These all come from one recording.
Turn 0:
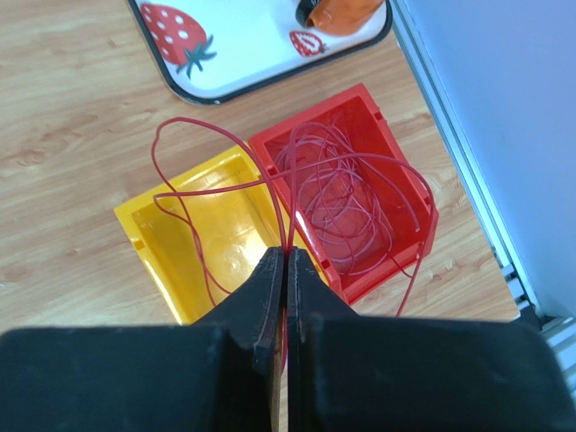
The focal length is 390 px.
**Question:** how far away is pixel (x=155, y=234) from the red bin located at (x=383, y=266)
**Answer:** 220mm

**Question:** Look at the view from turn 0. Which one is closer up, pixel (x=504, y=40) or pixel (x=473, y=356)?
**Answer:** pixel (x=473, y=356)

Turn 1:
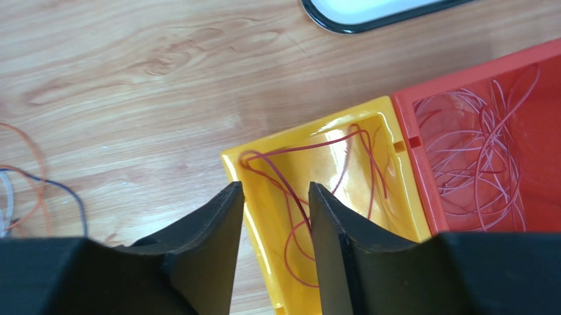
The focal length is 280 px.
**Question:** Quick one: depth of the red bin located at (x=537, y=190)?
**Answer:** 237mm

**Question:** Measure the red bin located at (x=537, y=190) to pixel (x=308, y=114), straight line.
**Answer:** 205mm

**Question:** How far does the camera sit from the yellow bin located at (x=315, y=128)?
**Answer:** 188mm

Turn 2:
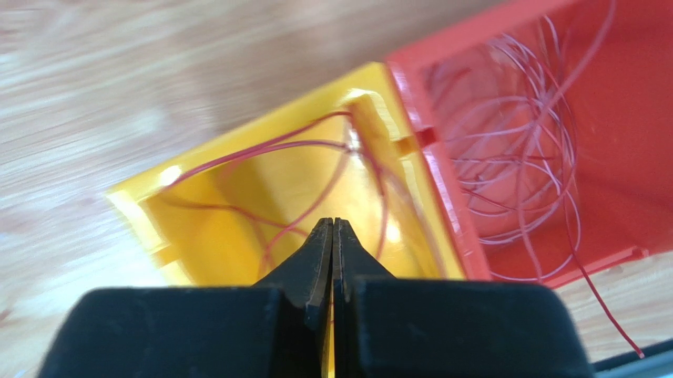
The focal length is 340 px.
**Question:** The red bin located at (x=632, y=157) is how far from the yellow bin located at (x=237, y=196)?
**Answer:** 222mm

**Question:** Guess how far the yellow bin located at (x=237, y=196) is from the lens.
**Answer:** 213mm

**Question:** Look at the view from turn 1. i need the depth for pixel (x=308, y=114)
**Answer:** 263mm

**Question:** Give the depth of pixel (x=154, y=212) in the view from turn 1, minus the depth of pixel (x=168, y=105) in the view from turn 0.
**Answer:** -106mm

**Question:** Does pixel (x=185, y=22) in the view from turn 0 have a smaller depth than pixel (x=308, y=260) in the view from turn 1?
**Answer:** no

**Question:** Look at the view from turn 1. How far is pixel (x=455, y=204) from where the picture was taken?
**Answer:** 259mm

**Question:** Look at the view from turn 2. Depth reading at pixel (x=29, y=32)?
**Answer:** 183mm

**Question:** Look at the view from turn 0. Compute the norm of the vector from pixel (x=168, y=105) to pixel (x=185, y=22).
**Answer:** 91mm

